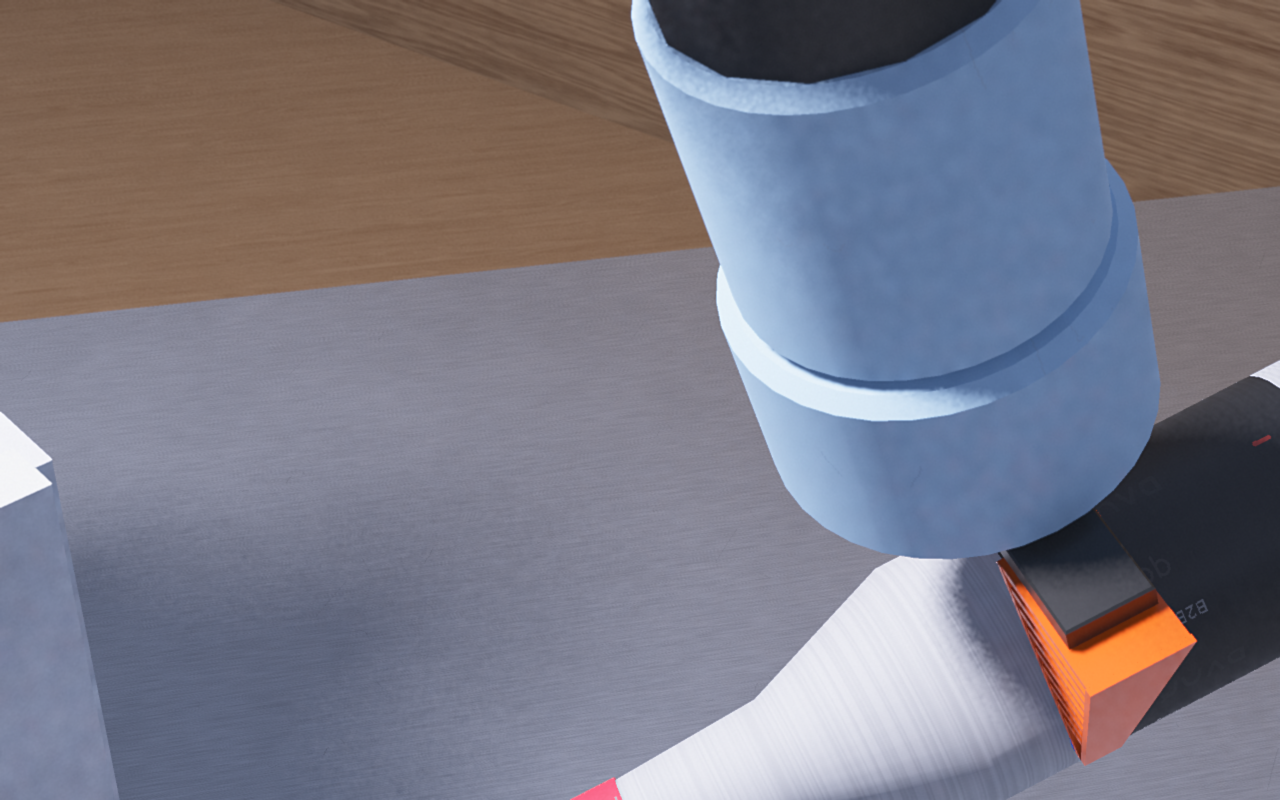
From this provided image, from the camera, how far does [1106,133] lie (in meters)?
2.491

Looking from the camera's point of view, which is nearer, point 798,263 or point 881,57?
point 881,57

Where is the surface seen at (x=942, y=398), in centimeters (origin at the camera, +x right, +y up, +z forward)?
(5.2, 0.0, 33.9)

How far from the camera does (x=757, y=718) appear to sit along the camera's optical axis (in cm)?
44.8

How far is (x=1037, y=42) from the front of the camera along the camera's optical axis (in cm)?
30.0

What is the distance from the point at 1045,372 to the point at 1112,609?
5.0 cm

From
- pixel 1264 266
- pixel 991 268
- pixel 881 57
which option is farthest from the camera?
pixel 1264 266

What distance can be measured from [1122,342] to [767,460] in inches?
20.41

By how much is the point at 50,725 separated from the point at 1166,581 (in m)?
0.233

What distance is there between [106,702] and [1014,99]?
1.747 feet

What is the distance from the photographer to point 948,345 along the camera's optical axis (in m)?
0.332

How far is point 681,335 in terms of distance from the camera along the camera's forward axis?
945 millimetres

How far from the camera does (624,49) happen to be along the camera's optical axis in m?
2.894

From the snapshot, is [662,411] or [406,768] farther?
[662,411]

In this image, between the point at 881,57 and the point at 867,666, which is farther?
the point at 867,666

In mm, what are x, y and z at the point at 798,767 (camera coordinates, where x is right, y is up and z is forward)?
(35, -81, 440)

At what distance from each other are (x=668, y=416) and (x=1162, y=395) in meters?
0.228

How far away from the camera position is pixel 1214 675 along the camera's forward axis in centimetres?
44.1

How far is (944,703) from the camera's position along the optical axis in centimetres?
43.0

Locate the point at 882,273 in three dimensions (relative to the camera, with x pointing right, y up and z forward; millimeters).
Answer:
(39, 20, 319)

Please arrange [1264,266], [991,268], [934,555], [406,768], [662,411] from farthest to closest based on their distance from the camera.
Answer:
[1264,266] > [662,411] > [406,768] > [934,555] > [991,268]

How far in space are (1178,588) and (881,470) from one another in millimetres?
110

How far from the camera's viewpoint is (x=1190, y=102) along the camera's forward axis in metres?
2.403
